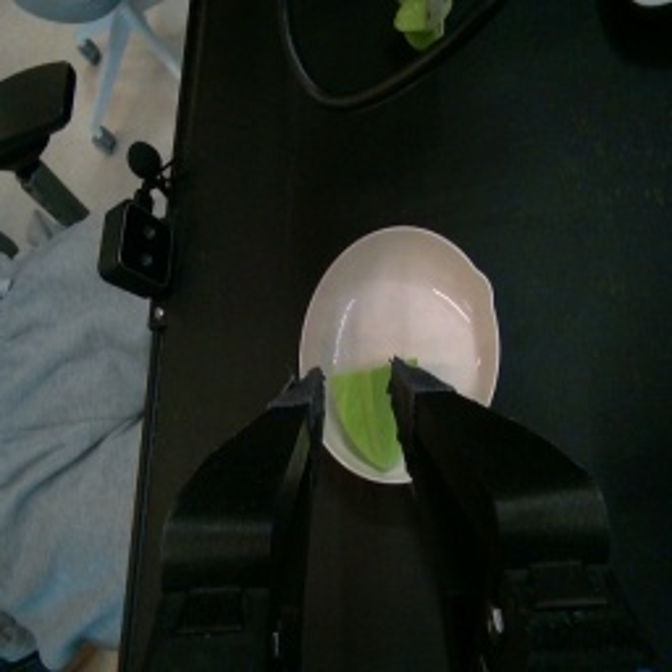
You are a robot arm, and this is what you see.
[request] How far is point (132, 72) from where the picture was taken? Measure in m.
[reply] It's about 1.450 m away.
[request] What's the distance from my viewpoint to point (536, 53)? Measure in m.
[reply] Roughly 0.318 m from the viewpoint.
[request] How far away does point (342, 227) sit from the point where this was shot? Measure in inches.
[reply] Close to 13.4 in.
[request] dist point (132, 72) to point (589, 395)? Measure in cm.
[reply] 165.7 cm
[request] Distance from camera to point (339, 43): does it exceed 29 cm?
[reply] yes
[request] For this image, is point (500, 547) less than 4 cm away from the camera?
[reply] no
